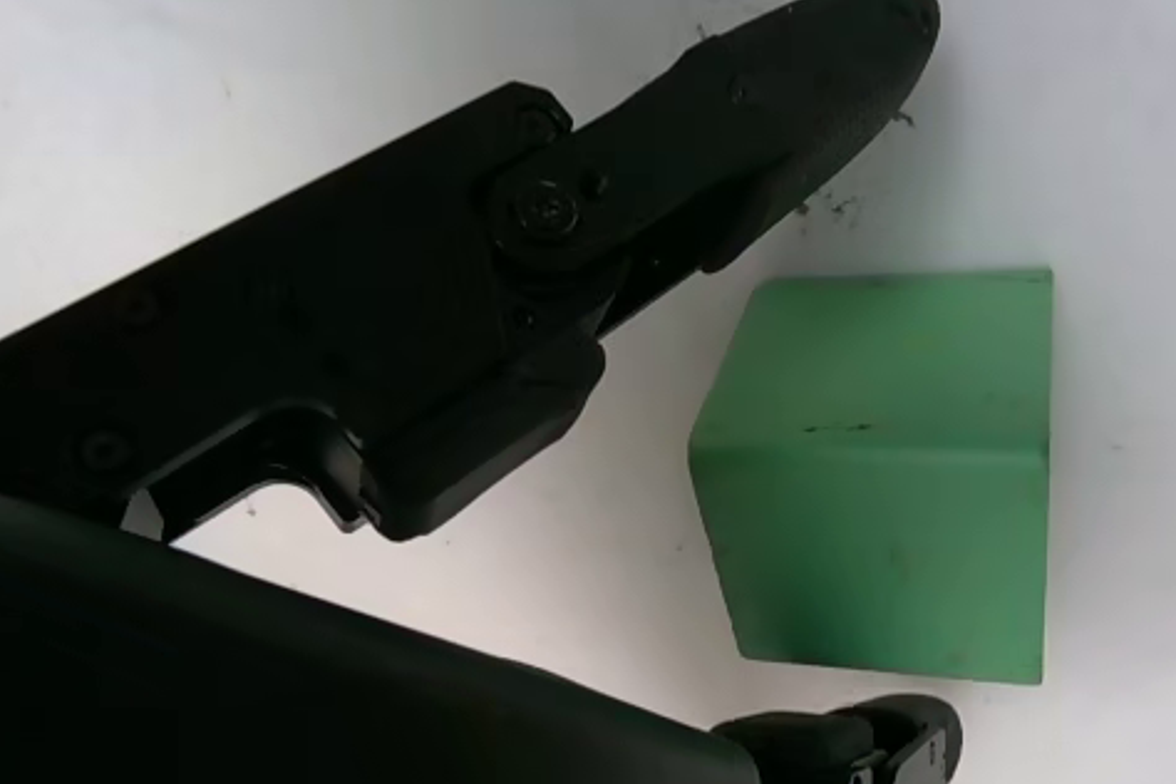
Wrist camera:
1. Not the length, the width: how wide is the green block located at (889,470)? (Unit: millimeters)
49 millimeters.
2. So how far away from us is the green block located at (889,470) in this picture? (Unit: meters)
0.134 meters.
